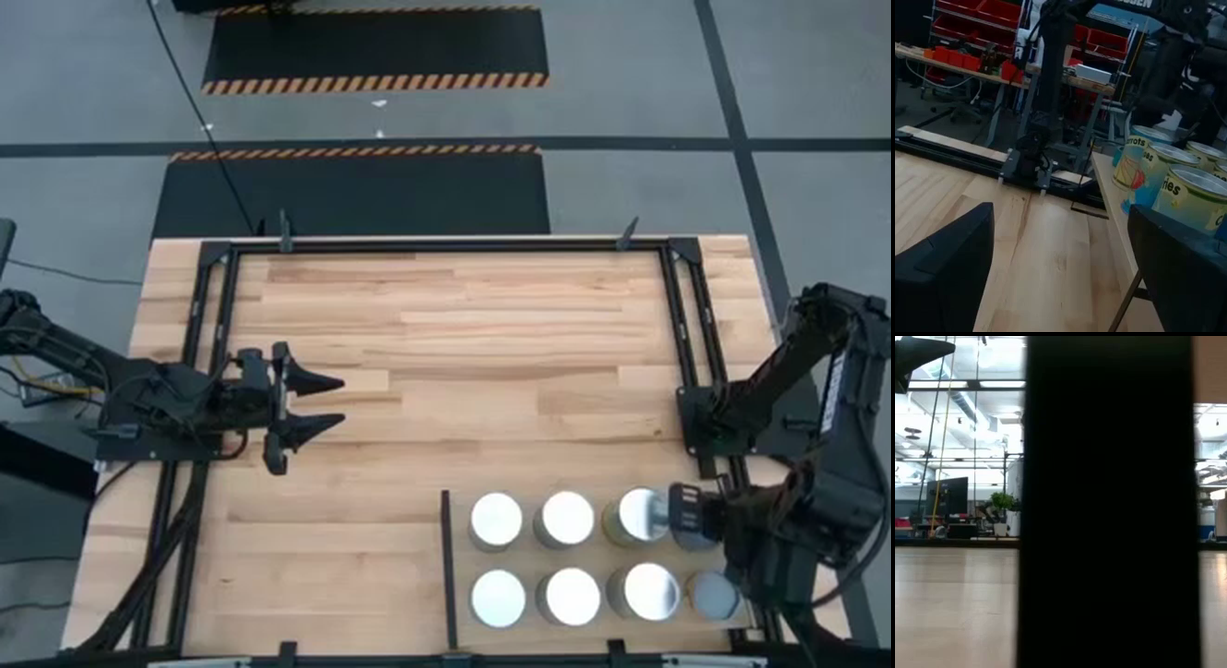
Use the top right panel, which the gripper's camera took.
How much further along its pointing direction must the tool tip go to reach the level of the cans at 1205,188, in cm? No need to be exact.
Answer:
The gripper's remaining advance to be level with the cans at 1205,188 is 17 cm.
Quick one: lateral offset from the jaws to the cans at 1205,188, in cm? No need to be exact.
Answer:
The left-right offset of the cans at 1205,188 with respect to the end effector is 15 cm right.
